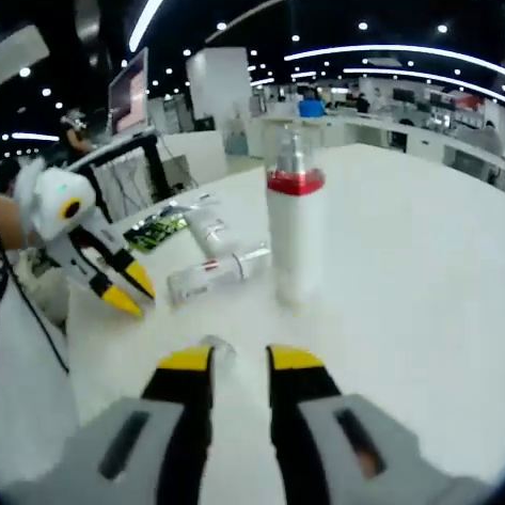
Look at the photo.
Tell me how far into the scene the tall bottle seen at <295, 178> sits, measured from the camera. 14.8 centimeters
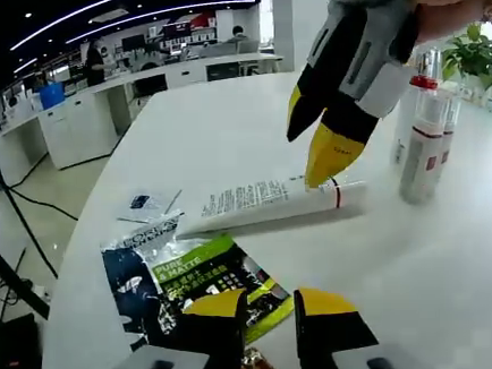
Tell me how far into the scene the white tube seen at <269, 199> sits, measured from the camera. 21.4 centimeters
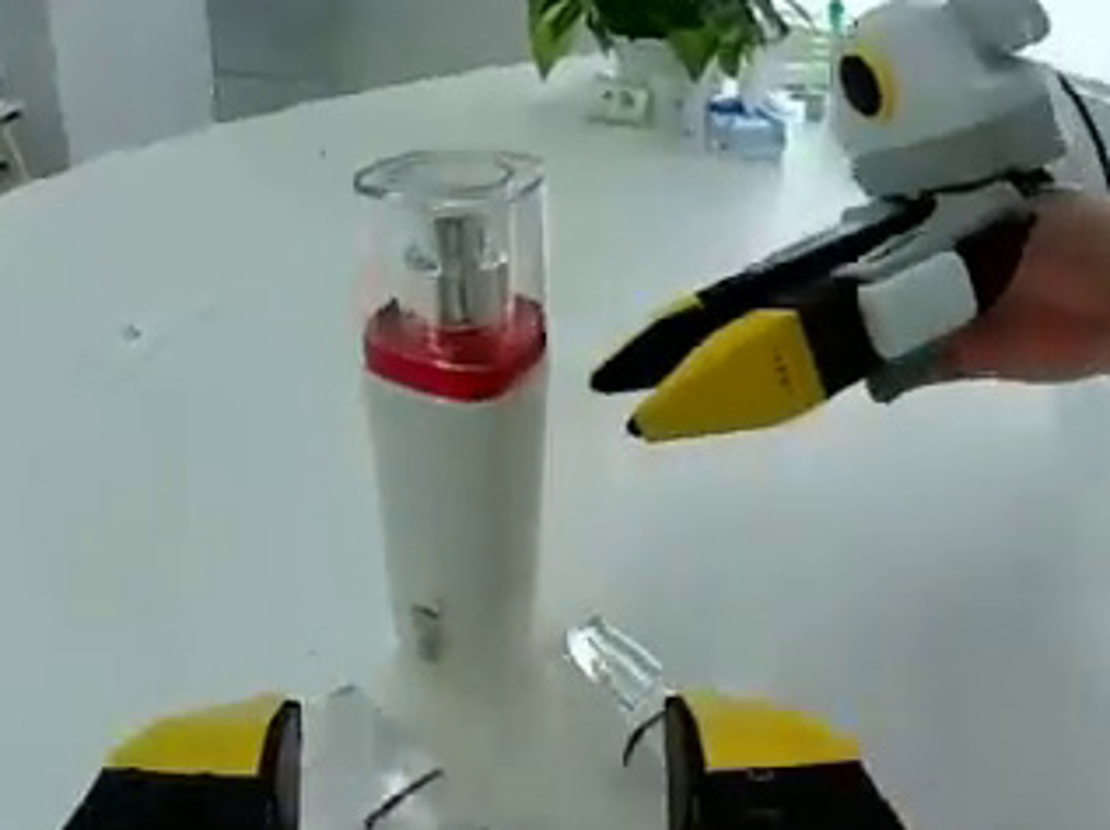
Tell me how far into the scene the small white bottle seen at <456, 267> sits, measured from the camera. 16.3 centimeters
